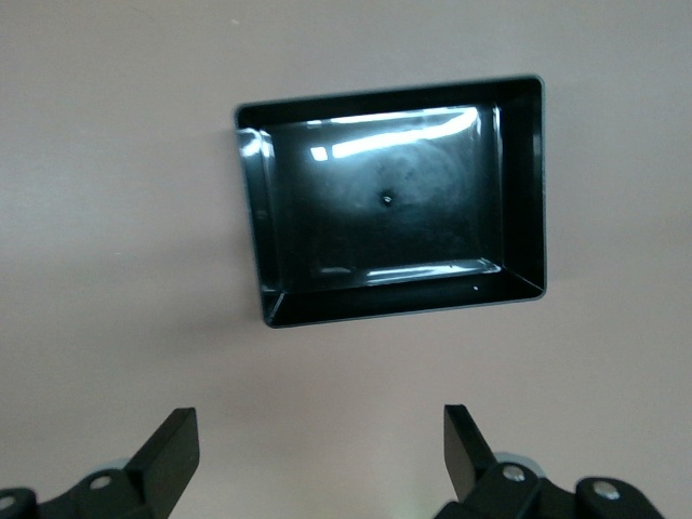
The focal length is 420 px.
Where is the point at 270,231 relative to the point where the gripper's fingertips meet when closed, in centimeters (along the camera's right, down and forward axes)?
(-8.9, -9.7, 37.6)

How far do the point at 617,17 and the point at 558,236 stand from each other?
0.893 feet

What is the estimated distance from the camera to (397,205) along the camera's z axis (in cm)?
54.4

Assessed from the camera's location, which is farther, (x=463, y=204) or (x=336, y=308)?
(x=463, y=204)

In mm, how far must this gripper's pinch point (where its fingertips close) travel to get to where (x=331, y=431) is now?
478

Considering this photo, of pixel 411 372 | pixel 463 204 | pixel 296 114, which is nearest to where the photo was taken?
pixel 296 114

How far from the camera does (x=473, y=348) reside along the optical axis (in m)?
0.585

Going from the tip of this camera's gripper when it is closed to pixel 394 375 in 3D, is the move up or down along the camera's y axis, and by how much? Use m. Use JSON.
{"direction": "down", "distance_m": 0.102}

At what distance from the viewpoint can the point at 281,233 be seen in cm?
54.6

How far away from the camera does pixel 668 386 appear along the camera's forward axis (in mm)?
603

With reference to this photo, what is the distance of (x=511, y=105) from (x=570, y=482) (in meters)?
0.560

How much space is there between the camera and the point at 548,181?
54.4 cm

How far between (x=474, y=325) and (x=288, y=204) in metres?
0.302

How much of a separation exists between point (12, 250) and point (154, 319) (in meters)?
0.199

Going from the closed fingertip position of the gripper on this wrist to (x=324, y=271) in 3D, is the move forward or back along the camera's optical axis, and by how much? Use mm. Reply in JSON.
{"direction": "forward", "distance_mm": 395}

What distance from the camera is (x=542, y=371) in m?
0.594

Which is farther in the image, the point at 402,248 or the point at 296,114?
the point at 402,248

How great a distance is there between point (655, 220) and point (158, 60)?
0.670m

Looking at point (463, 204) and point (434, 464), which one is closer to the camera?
point (463, 204)

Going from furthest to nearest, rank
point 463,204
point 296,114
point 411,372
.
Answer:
point 411,372
point 463,204
point 296,114

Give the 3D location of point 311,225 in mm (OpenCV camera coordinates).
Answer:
(-48, -46, 545)

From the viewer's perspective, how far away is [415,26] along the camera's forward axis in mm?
502

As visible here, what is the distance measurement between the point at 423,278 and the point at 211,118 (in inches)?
13.36

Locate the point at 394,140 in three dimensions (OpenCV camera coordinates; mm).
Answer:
(57, -153, 526)

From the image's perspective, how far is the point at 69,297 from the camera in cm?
55.4

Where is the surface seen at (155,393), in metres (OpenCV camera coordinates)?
(-0.272, 0.185, 0.584)

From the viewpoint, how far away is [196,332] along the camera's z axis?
0.569m
